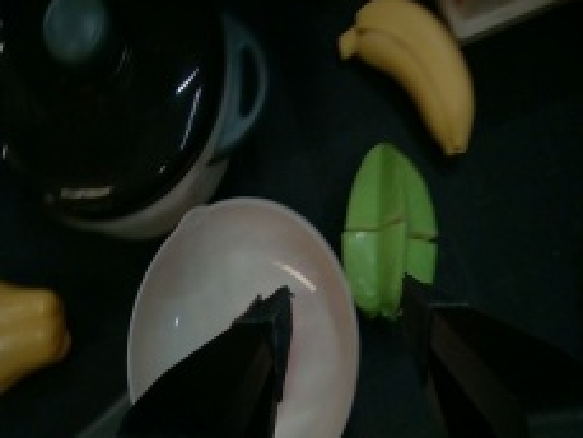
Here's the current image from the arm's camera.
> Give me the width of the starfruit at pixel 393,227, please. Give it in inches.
2.0 inches
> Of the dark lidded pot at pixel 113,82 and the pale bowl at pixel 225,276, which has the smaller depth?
the dark lidded pot
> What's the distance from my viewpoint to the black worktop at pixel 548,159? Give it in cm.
25.3 centimeters
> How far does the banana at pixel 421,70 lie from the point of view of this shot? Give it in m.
0.233 meters
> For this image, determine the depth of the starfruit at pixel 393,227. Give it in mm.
202 millimeters
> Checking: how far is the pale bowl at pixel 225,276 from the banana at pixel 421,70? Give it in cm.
14.5 centimeters
